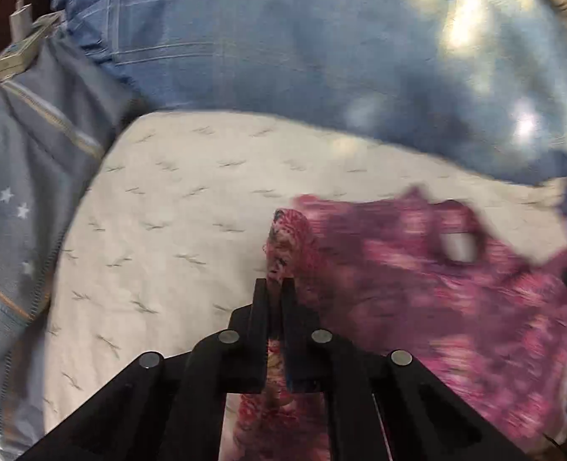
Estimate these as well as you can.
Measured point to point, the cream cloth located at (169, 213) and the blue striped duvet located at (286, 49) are 0.227 meters apart.
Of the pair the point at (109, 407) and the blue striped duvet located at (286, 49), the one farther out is the blue striped duvet located at (286, 49).
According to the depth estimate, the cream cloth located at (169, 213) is 0.218 meters from the camera.
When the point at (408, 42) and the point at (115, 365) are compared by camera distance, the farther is the point at (408, 42).
